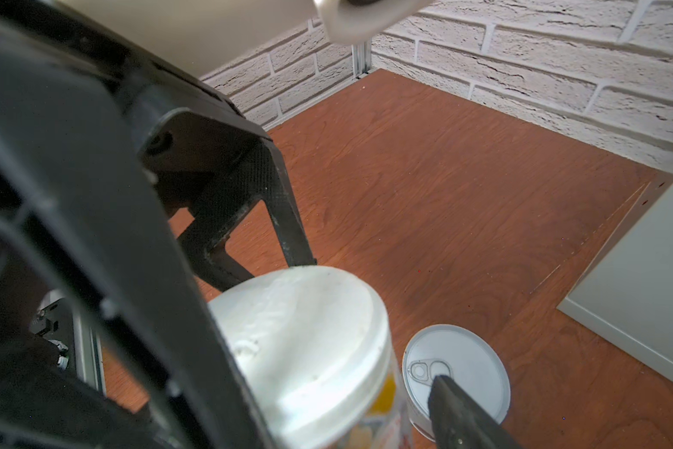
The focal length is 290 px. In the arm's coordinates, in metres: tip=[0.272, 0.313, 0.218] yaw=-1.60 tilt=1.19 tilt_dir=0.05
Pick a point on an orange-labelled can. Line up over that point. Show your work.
Orange-labelled can: pixel (312, 355)
Where the gripper would land: (303, 392)
Offset right in the picture ≈ 0.010 m
Offset up in the picture ≈ -0.003 m
Picture right, in the arm's axes = (cos(yaw), sin(yaw)) = (cos(-1.60), sin(-1.60)) = (-0.029, -1.000)
Picture up, in the arm's axes = (-sin(yaw), cos(yaw)) = (1.000, -0.029)
Move = offset right × picture right + offset up × picture up = 0.010 × (-0.029, -1.000) + (-0.003) × (1.000, -0.029) = (-0.003, -0.010) m
Target = tip + move = (0.272, 0.313) + (-0.003, -0.010) = (0.269, 0.303) m
Length of the move = √((-0.003)² + (-0.010)²) = 0.010 m
Lined up before the move (within 0.02 m)? 0.010 < 0.02, so yes
